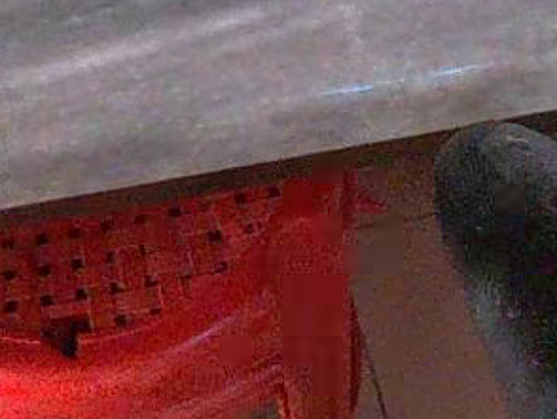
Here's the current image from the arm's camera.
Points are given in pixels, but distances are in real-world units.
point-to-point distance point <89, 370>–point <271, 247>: 10.7 cm
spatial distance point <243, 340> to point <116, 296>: 6.7 cm
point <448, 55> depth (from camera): 12.2 cm
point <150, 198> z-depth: 12.6 cm
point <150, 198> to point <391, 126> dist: 4.0 cm
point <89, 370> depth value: 36.7 cm
